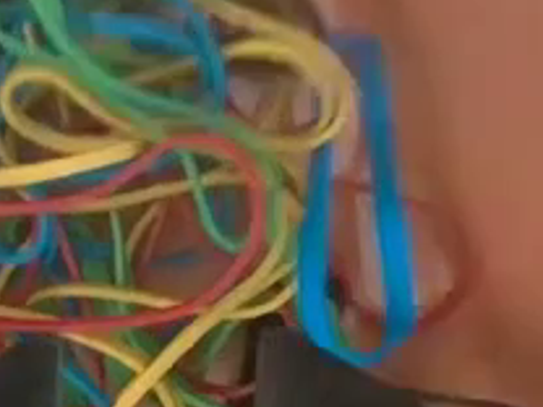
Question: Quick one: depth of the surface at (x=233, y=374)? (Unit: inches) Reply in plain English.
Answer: 7.4 in.

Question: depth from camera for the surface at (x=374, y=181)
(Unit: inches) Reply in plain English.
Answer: That's 7.6 in.

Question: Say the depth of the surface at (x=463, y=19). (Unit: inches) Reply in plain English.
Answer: 6.9 in or so.

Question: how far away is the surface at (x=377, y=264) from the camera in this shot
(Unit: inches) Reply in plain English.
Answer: The surface at (x=377, y=264) sits about 7.8 in away.

